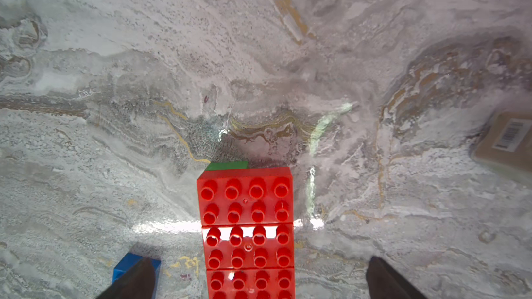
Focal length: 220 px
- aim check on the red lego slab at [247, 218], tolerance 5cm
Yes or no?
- yes
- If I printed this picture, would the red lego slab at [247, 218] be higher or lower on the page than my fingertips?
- higher
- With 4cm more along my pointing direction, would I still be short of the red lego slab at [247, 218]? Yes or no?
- yes
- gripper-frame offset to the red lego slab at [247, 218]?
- left 0.9cm, down 2.1cm, forward 5.2cm
